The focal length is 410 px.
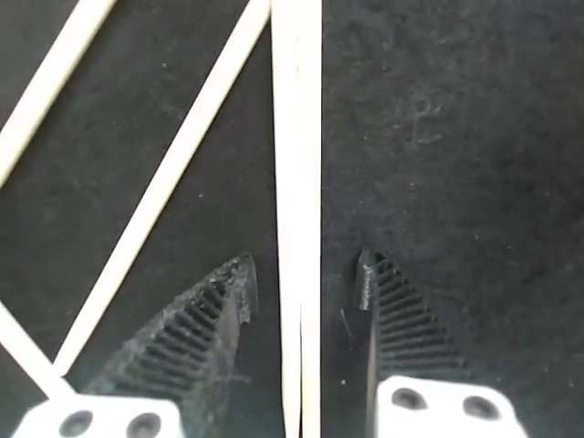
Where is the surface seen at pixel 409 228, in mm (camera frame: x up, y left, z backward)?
(-4, -36, -121)

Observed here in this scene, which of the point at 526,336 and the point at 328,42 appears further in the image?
the point at 526,336

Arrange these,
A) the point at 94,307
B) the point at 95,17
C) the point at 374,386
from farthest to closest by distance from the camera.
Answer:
the point at 94,307 → the point at 95,17 → the point at 374,386

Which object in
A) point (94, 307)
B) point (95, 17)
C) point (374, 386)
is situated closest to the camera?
point (374, 386)

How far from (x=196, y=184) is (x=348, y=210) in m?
0.043

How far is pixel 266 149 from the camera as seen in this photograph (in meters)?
0.114

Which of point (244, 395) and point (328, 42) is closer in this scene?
point (328, 42)

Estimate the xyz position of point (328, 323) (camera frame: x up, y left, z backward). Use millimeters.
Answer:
(-34, -13, -129)

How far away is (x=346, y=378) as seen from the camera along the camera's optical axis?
13.5 cm

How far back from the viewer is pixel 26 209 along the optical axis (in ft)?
0.378

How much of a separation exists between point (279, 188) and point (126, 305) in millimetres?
58

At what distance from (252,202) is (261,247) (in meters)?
0.014

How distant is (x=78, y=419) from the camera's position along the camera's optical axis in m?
0.075

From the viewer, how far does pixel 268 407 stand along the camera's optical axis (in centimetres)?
13.7

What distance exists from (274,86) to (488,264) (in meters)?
0.083

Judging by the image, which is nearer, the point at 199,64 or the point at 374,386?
the point at 374,386

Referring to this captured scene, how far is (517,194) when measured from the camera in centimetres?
12.0

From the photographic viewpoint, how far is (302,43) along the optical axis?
107mm

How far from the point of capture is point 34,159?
0.112 meters

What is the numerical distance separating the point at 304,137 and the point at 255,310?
0.055 metres

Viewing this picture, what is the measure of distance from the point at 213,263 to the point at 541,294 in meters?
0.103

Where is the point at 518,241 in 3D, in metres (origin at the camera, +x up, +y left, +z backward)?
(-0.008, -0.069, -0.125)

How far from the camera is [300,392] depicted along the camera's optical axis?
0.446 ft
